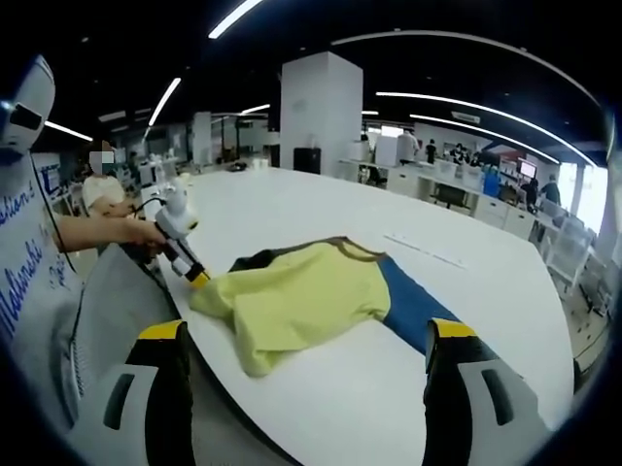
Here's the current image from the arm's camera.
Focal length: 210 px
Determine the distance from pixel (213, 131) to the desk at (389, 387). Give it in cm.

645.9 centimetres.

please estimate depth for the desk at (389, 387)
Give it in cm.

20.4 centimetres.

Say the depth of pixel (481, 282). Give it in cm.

38.8 centimetres.

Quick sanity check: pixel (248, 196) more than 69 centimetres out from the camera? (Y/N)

Y.

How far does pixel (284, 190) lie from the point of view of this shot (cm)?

105.0 centimetres.

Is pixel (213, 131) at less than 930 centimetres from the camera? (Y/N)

Y.

